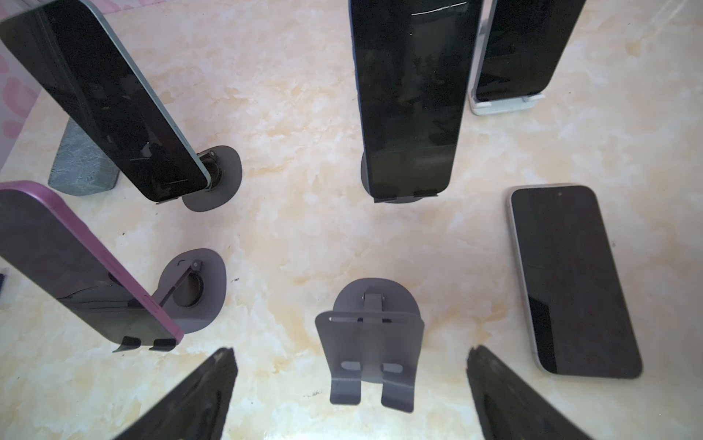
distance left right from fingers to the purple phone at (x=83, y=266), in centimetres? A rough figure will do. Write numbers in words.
Seventeen centimetres to the left
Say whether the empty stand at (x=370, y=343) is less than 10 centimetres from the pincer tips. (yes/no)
Yes
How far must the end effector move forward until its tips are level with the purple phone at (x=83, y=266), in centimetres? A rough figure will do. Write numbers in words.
Six centimetres
